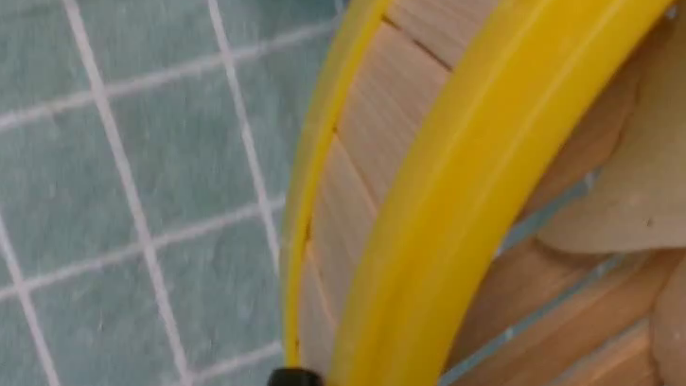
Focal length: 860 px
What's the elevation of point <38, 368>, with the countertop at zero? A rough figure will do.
Its height is 0 in.

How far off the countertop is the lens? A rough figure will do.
The camera is at 10 in.

